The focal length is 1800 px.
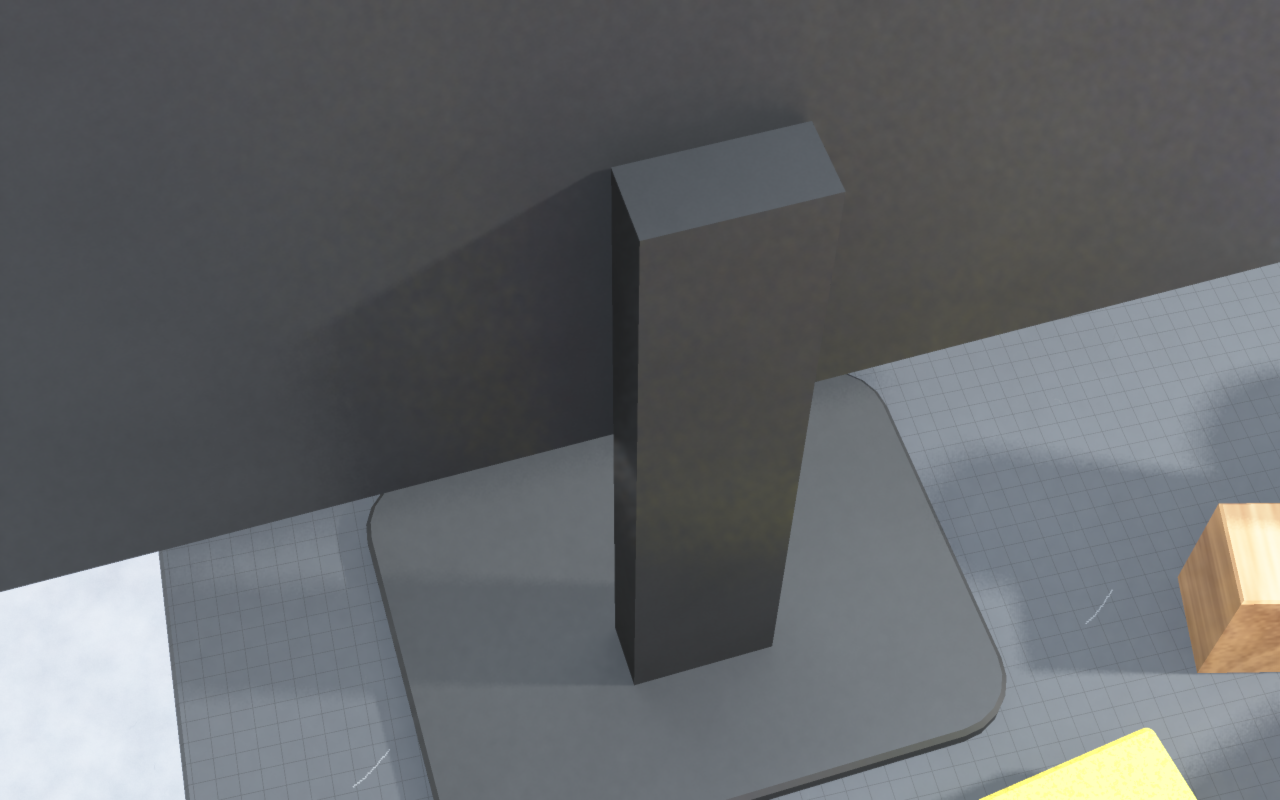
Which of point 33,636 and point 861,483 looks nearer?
point 861,483

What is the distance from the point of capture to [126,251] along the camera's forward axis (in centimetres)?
43.7

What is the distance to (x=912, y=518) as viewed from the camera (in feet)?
2.35

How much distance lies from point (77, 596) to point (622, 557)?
101.3 cm

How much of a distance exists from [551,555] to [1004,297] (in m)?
0.22

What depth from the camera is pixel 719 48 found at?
0.44 metres

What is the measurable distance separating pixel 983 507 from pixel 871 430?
5.5cm

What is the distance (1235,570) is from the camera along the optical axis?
0.65 metres

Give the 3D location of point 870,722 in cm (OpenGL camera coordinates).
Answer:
(8.6, -12.0, -67.0)

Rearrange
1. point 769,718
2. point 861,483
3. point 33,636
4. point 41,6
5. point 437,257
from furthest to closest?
point 33,636
point 861,483
point 769,718
point 437,257
point 41,6

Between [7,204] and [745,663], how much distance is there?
358 millimetres

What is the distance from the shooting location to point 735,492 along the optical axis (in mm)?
576

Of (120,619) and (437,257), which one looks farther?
(120,619)

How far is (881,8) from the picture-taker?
1.468ft

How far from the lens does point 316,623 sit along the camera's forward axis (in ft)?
2.30

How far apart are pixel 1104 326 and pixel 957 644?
17.6cm

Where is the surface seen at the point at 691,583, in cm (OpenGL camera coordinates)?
(1.8, -6.3, -62.1)

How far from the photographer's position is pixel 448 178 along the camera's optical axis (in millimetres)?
451

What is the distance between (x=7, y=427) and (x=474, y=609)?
250 millimetres

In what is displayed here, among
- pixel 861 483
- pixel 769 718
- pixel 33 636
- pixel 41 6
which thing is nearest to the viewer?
pixel 41 6

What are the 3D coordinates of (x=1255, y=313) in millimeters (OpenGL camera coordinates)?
(268, 38, -786)

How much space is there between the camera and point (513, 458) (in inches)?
22.42

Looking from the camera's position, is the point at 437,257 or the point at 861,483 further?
the point at 861,483
